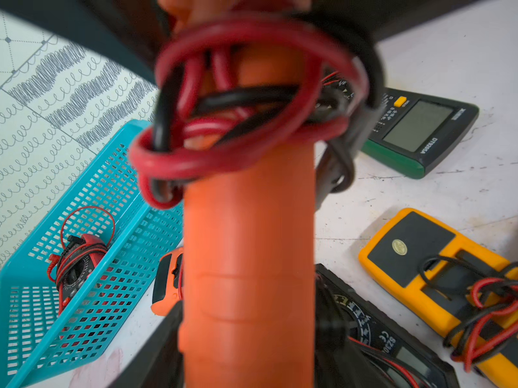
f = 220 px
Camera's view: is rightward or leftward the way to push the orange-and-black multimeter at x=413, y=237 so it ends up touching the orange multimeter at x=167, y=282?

leftward

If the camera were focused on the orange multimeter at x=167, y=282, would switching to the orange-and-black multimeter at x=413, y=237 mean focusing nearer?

yes

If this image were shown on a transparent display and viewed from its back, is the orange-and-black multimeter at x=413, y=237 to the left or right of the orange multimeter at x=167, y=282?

left

